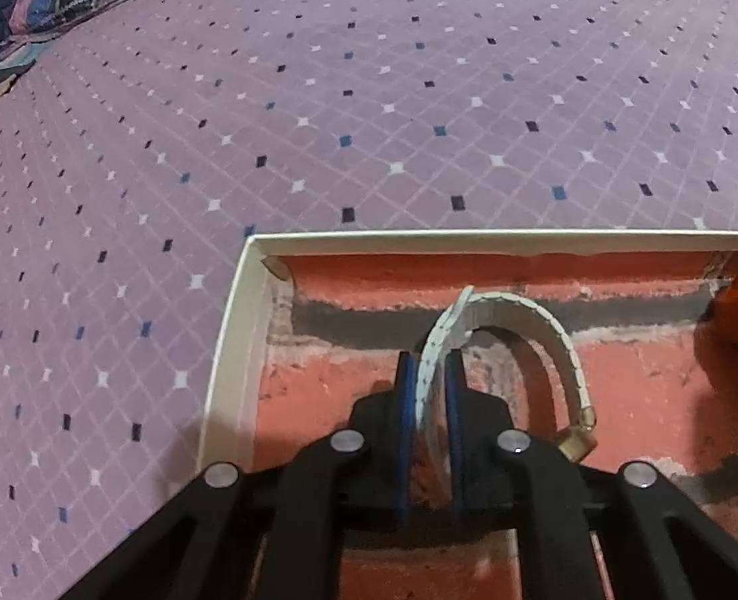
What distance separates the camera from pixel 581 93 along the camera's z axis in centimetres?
21.6

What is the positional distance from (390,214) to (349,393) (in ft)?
0.285

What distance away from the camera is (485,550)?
0.121 meters

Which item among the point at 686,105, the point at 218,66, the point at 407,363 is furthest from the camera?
the point at 218,66

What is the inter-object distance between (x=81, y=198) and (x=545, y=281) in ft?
1.032

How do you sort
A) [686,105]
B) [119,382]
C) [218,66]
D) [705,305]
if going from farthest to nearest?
1. [218,66]
2. [686,105]
3. [119,382]
4. [705,305]

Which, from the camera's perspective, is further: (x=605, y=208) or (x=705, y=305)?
(x=605, y=208)

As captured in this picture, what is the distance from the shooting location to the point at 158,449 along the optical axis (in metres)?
0.159

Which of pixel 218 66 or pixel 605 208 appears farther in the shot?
pixel 218 66

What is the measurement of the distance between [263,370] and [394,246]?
0.241 ft

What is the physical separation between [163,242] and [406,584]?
203 mm

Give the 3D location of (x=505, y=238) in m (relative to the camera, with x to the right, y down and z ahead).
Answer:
(0.049, -0.022, 0.142)

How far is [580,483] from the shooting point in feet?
0.197

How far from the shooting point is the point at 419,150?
0.208 meters

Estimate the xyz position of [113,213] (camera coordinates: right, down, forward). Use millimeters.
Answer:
(-174, -51, 234)

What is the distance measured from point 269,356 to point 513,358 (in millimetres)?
98

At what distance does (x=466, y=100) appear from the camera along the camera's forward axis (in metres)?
0.223

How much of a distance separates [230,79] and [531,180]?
243 mm

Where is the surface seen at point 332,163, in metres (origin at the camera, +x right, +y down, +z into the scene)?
(-0.021, -0.073, 0.215)

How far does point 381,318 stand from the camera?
168mm

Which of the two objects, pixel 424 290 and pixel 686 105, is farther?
pixel 686 105

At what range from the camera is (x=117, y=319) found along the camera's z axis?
0.637ft

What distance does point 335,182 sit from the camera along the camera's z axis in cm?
20.8
